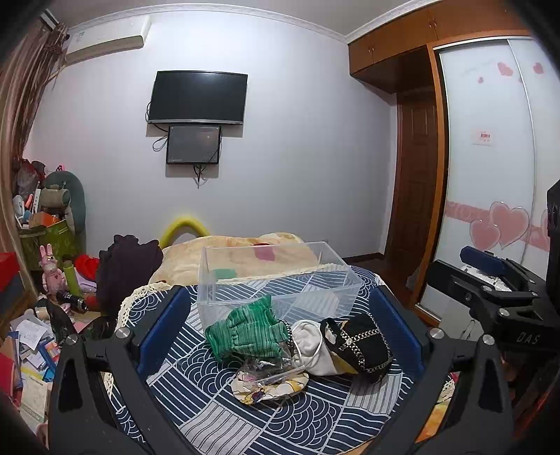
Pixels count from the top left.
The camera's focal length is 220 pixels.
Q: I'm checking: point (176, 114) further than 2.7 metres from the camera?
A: No
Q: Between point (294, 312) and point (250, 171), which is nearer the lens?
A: Point (294, 312) is closer.
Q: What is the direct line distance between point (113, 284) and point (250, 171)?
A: About 1.068 metres.
